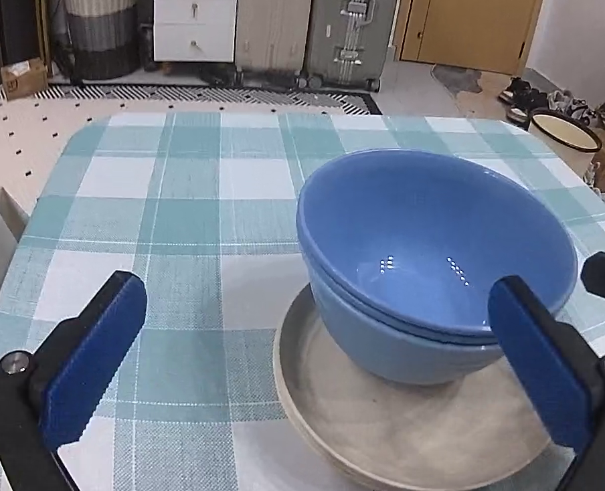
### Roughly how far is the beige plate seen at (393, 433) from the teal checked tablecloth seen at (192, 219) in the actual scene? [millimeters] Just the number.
267

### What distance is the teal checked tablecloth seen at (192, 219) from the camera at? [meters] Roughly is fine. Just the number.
0.39

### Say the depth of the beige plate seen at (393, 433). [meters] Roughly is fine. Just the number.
0.25

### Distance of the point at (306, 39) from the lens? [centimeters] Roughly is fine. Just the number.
172

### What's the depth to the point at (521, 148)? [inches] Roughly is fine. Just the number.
24

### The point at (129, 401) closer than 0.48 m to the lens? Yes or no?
Yes.

